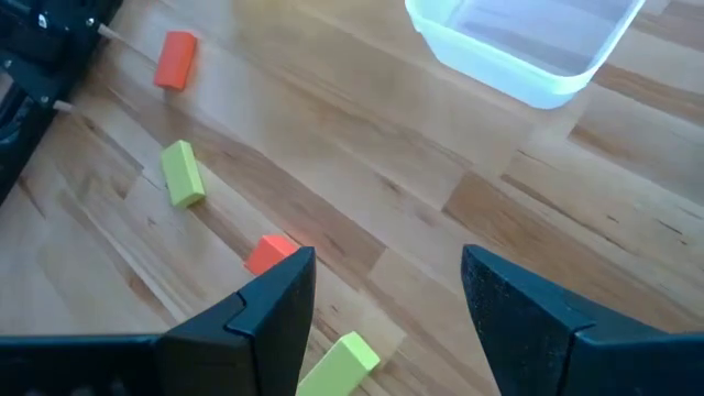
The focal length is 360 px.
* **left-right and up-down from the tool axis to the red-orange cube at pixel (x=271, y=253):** left: 7.9 cm; down: 8.3 cm
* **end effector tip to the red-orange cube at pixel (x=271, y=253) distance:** 19.0 cm
